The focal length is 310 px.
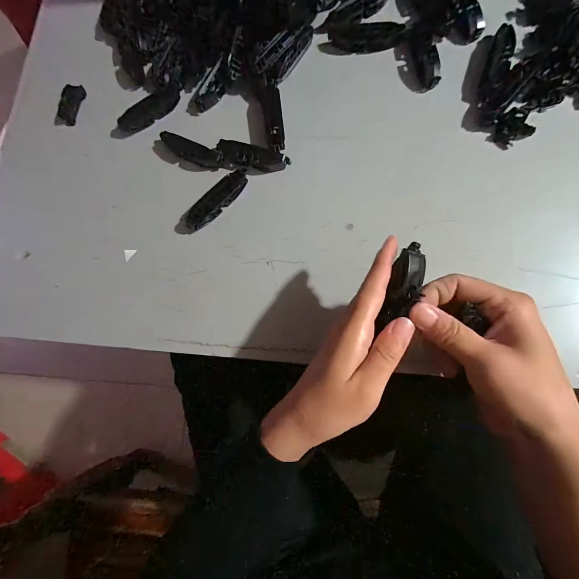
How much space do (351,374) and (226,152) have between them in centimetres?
26.2

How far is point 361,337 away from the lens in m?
0.20

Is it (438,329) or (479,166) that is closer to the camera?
(438,329)

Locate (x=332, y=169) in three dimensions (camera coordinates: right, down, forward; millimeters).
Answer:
(44, -122, 315)

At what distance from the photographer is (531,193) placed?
289mm

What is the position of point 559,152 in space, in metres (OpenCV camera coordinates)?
(0.255, -0.130, 0.294)

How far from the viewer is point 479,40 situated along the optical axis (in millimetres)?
328

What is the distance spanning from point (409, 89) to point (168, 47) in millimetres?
276

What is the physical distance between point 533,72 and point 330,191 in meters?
0.22

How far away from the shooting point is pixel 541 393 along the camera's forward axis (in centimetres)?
17.5

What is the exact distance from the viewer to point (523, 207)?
0.29m

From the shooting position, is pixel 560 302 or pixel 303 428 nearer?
pixel 303 428

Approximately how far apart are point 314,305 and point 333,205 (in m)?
0.10

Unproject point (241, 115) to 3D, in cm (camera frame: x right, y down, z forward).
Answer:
(-5.3, -19.4, 34.5)

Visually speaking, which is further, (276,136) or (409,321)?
(276,136)

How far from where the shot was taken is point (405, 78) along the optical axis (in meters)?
0.33

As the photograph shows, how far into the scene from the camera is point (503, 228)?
0.28 meters

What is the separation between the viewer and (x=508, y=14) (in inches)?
12.95

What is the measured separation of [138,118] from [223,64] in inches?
4.47

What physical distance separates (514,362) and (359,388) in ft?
0.29

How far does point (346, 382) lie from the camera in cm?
19.5
